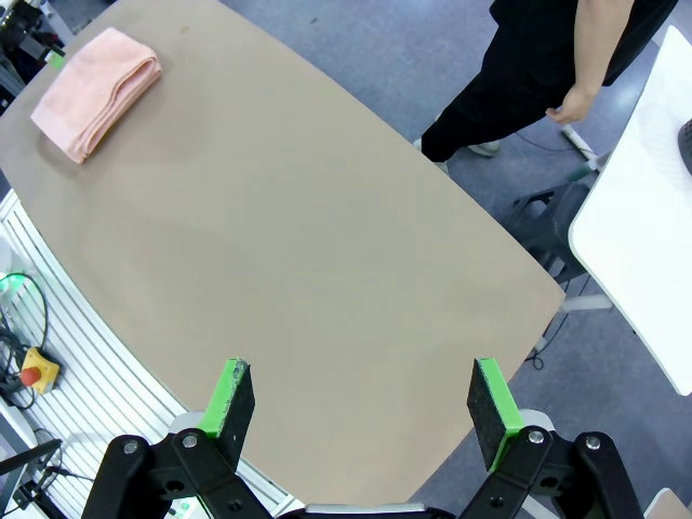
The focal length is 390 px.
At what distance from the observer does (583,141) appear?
1795 mm

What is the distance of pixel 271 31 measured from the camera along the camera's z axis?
1.667 metres

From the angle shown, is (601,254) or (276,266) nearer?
(276,266)

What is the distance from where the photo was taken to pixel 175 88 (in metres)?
0.661

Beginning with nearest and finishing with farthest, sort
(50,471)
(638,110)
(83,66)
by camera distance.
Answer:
(83,66)
(50,471)
(638,110)

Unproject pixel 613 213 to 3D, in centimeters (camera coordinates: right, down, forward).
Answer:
(59.0, -11.7, 72.5)

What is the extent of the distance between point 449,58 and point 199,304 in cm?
174.2

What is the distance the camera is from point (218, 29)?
0.688 metres

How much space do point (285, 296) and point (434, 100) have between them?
1431 mm

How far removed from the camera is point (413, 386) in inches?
24.86

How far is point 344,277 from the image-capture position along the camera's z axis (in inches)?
25.38

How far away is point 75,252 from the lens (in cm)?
60.3

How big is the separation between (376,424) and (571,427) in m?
1.540

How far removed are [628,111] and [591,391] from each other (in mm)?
1742

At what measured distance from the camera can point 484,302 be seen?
66.4cm

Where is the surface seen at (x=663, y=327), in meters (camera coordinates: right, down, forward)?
(0.747, 0.144, 0.704)

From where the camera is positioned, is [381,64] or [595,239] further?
[381,64]

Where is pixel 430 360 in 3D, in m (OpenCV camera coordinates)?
(0.141, 0.159, 0.640)

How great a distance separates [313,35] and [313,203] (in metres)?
1.452

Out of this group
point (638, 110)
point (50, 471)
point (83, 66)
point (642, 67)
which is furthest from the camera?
point (642, 67)

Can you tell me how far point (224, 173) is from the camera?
0.648 m

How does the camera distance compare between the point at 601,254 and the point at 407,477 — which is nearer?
the point at 407,477

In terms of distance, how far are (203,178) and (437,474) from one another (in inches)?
60.78
